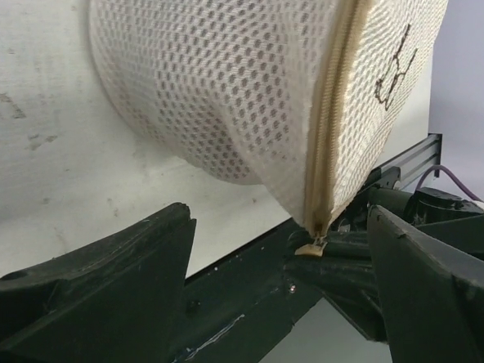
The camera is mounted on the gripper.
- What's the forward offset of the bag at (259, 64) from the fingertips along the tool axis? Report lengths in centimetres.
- 4.1 cm
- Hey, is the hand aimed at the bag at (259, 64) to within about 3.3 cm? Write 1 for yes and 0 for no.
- 0
